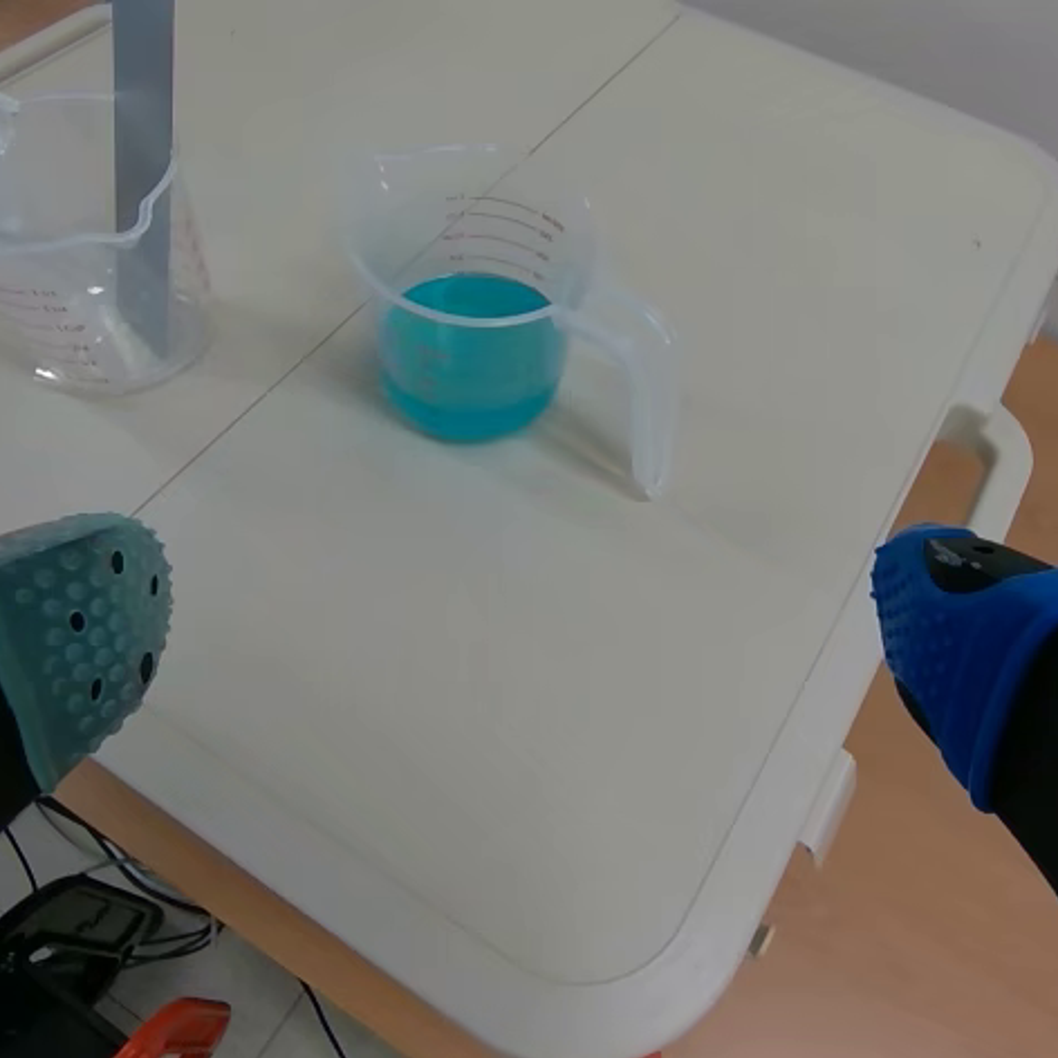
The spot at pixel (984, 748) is 209 millimeters above the tabletop.
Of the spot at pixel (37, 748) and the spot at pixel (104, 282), the spot at pixel (37, 748) is higher.
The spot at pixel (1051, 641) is 222 millimeters above the tabletop.
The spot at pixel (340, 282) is 0 millimeters above the tabletop.
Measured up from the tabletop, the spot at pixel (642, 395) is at 49 millimeters.
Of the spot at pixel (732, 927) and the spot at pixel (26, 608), the spot at pixel (26, 608) is higher.
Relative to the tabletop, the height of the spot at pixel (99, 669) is 200 millimeters.
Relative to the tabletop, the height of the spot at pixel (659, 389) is 50 millimeters.
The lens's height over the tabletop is 297 millimeters.
